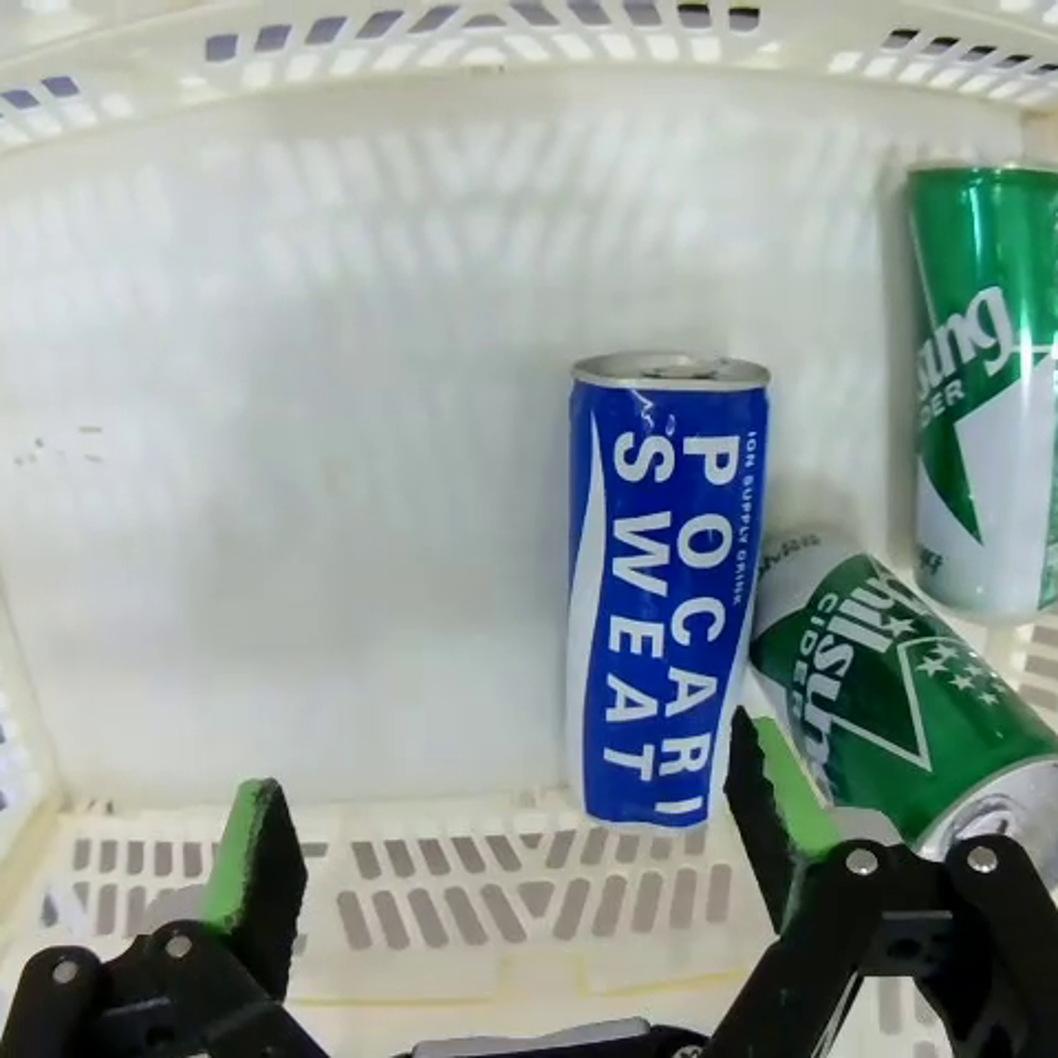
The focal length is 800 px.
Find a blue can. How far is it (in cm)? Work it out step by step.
Position in the image: (668, 591)
Endpoints: (570, 589), (755, 591)
Span in pixels = sqrt((755 - 570)^2 + (591 - 589)^2) = 185 px
True span ≈ 4.8 cm
Depth = focal length * true span / span in pixels = 800 * 4.8 / 185 = 20.8 cm
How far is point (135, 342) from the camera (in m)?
0.22
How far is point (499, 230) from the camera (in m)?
0.21
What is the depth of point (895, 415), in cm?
22.4
